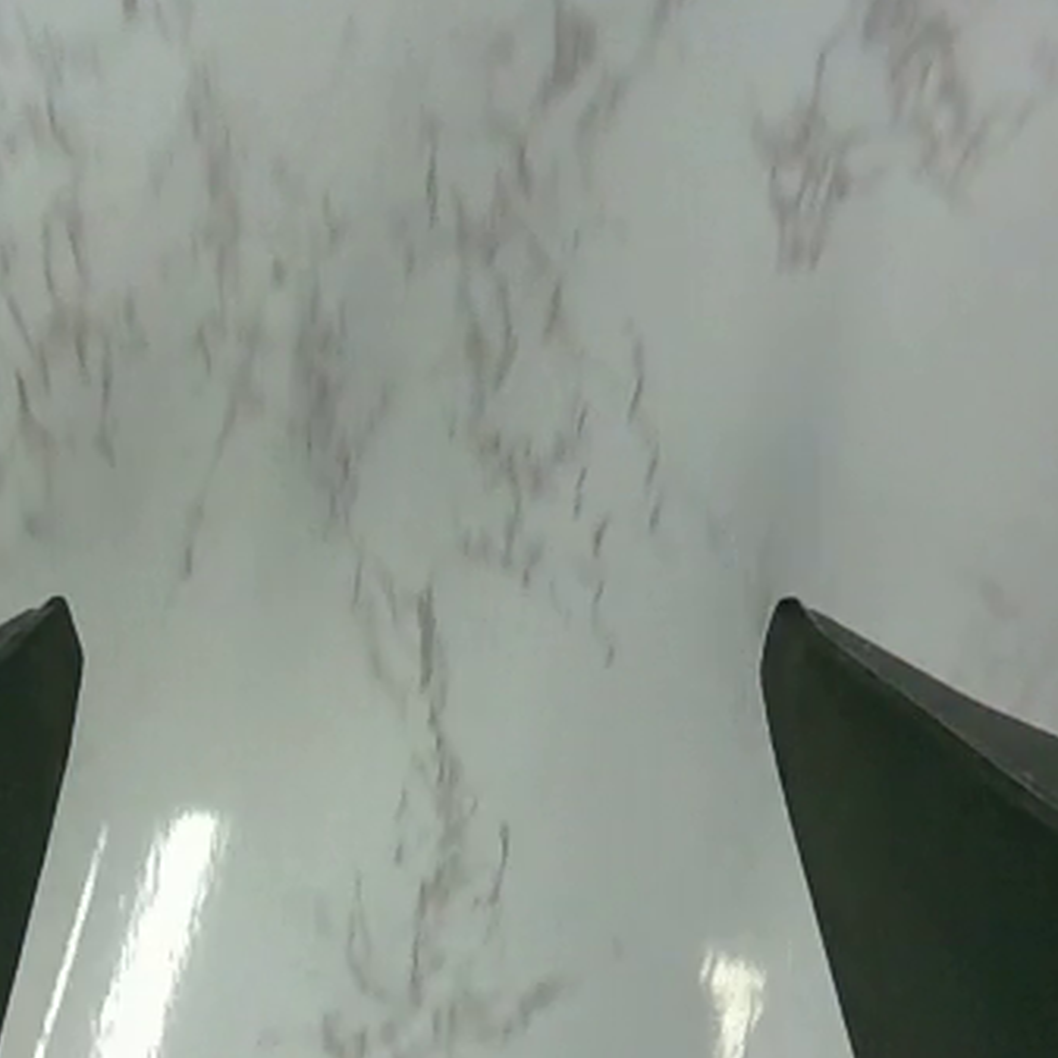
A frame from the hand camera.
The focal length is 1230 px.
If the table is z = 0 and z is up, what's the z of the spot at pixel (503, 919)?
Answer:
It's 0.0 centimetres up.
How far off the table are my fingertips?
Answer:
The tips are 20.1 centimetres up.
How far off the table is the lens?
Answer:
The camera is at 34.9 centimetres.
